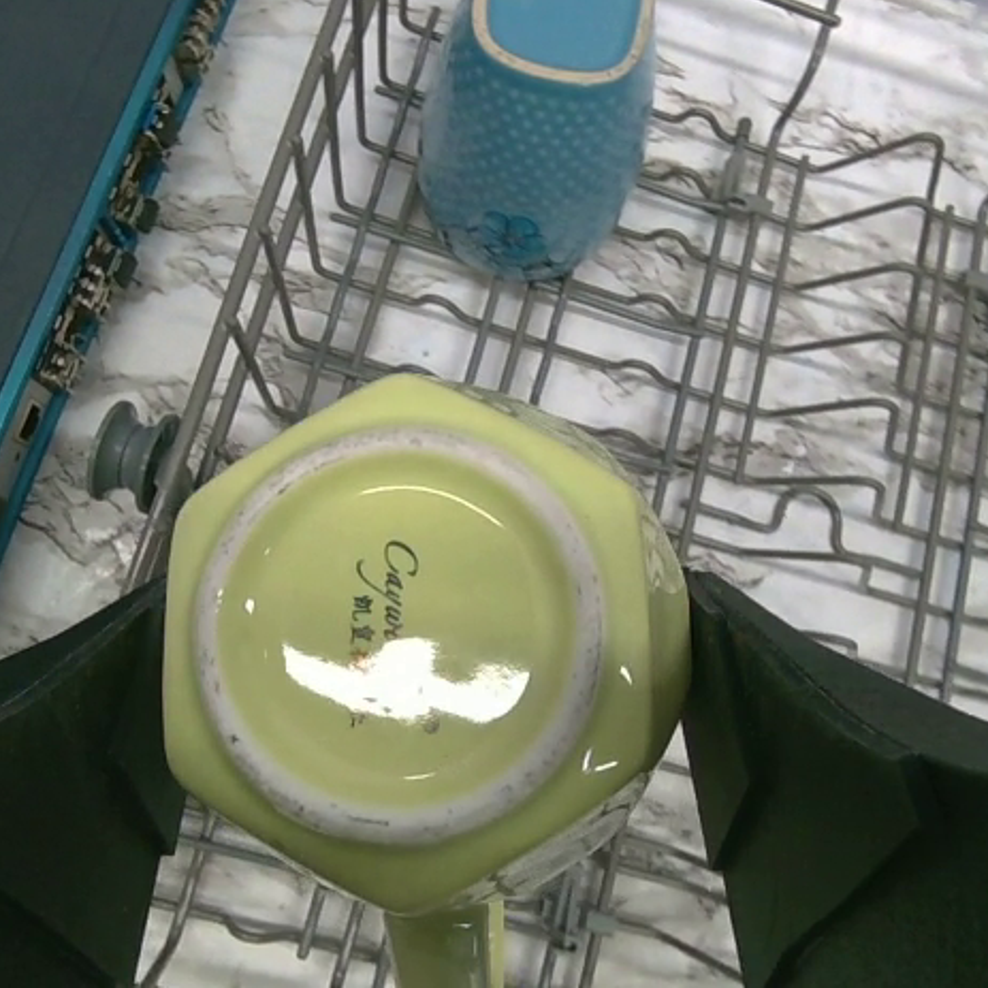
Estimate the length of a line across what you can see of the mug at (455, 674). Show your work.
Real size ≈ 7.1 cm
Edge pixels: (230, 467), (621, 827)
Size in pixels = √((621 − 230)² + (827 − 467)²) = 531 px
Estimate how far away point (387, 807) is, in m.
0.093
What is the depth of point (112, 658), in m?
0.106
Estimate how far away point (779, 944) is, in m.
0.098
